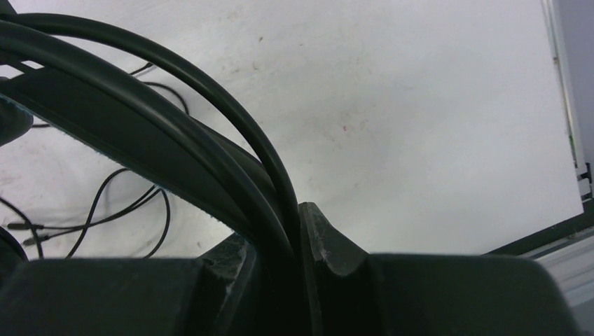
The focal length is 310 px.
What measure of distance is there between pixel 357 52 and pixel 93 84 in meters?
0.30

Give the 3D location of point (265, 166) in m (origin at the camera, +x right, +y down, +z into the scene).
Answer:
(-0.010, 0.000, 0.110)

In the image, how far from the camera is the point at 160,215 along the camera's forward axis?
338 millimetres

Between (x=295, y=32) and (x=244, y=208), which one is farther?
(x=295, y=32)

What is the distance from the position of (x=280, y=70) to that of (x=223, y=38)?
2.63 inches

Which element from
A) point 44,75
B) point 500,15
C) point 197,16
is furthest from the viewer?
point 500,15

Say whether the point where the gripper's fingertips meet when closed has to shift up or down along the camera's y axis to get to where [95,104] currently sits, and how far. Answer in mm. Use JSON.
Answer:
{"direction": "up", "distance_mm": 35}

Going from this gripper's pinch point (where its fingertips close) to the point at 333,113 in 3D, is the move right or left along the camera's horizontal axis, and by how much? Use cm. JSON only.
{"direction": "right", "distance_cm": 4.6}

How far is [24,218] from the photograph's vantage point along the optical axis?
0.32 metres

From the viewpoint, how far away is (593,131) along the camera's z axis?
38.2cm

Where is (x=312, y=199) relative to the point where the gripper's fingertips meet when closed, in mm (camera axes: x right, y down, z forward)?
(23, 18, 203)

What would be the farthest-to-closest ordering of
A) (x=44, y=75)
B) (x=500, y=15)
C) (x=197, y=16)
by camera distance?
(x=500, y=15) > (x=197, y=16) > (x=44, y=75)

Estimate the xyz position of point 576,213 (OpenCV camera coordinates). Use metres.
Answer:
(0.367, 0.059, 0.391)

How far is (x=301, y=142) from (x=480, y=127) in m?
0.21

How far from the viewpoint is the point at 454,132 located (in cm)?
35.5

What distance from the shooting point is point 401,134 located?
349 mm

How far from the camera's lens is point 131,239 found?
1.113ft

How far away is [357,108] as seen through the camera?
13.35 inches

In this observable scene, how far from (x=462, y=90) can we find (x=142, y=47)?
35.3 centimetres

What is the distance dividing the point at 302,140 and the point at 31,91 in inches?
10.79

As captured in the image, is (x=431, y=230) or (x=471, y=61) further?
(x=431, y=230)

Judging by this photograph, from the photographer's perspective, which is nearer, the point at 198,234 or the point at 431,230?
the point at 198,234

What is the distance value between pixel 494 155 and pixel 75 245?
49.8cm

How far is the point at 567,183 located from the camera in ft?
1.25

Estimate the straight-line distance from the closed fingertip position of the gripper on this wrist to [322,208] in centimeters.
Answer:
21.1

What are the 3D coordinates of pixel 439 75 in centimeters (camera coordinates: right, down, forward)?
(16.4, -10.4, 34.2)

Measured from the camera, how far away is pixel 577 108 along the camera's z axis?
0.37m
